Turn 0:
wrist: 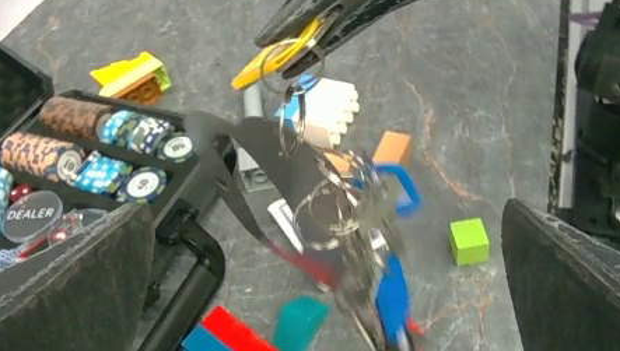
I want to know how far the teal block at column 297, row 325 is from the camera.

Looks like 45.2 cm.

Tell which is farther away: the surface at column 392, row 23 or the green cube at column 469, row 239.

Farther: the surface at column 392, row 23

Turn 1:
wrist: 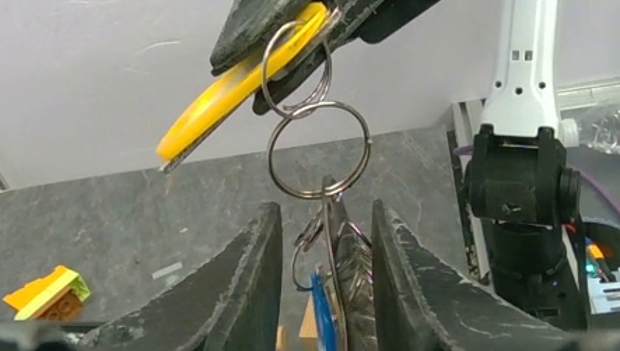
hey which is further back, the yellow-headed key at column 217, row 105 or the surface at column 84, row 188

I think the surface at column 84, row 188.

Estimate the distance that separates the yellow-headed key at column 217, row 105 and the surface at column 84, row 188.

approx 81.0 cm

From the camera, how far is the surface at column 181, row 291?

Roughly 9.4 cm from the viewpoint.

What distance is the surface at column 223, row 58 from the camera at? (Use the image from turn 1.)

It's roughly 12.4 cm from the lens.

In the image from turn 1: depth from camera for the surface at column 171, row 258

The surface at column 171, row 258 sits about 70.1 cm away.

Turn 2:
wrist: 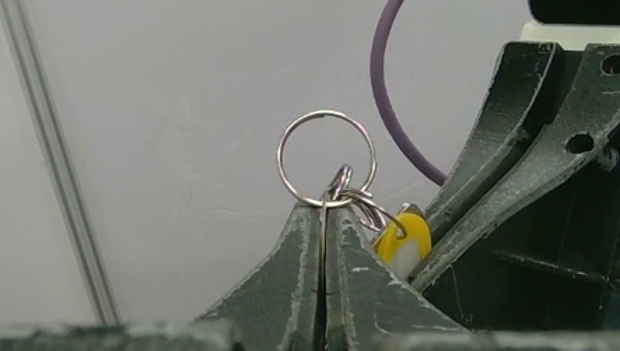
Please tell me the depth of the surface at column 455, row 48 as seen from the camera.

I'd say 76.4 cm.

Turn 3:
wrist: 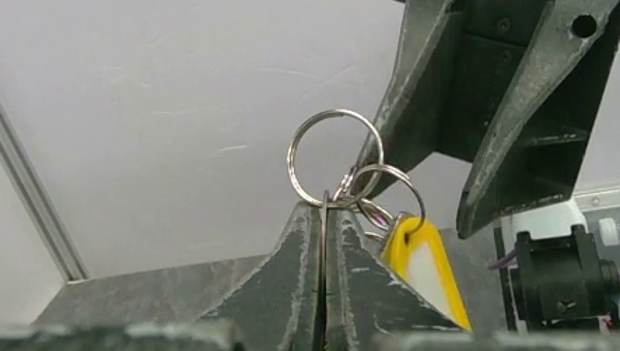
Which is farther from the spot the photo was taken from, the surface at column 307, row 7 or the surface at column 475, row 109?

The surface at column 307, row 7, I'd say.

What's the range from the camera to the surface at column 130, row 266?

Maybe 104.8 cm.

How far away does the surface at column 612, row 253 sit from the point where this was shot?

Looks like 69.5 cm.

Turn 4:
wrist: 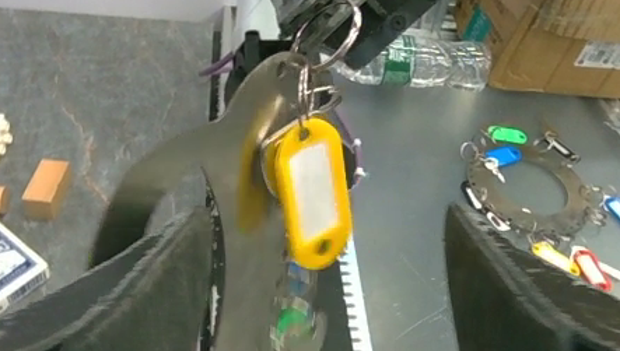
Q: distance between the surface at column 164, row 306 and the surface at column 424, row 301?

The distance is about 45.3 cm.

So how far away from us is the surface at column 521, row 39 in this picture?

70.8 cm.

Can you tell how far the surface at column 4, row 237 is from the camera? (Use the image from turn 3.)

About 94.9 cm.

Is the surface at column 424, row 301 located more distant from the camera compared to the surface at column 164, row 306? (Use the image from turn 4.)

yes

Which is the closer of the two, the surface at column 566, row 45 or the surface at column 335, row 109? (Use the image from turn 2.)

That would be the surface at column 566, row 45.

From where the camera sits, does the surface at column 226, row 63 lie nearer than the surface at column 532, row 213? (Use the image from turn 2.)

no

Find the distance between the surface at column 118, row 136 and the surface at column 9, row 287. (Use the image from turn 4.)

Best guess: 20.2 cm.

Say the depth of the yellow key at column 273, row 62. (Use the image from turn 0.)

17.0 cm or so.

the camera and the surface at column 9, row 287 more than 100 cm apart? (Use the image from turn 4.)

no

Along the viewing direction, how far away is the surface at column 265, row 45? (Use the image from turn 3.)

About 81.6 cm.

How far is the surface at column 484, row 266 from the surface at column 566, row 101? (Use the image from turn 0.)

Best guess: 20.9 cm.

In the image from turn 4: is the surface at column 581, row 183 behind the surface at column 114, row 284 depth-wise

yes

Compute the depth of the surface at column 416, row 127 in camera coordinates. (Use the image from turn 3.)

Its depth is about 21.1 cm.

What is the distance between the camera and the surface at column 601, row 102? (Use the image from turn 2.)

Estimated at 18.4 cm.

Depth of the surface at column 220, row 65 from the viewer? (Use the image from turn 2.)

That's 87.0 cm.

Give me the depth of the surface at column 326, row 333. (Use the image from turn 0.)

About 46.0 cm.

